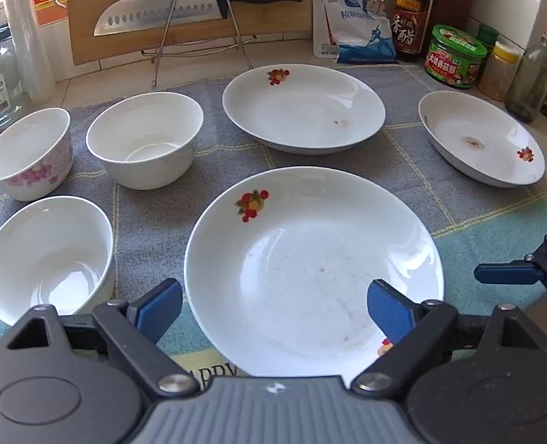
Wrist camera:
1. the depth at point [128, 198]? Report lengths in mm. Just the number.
298
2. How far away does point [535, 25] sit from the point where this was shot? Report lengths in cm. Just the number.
37.4
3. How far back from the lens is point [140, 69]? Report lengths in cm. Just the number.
47.5
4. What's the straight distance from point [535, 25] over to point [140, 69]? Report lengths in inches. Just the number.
27.0
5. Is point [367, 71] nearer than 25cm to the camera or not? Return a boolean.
False
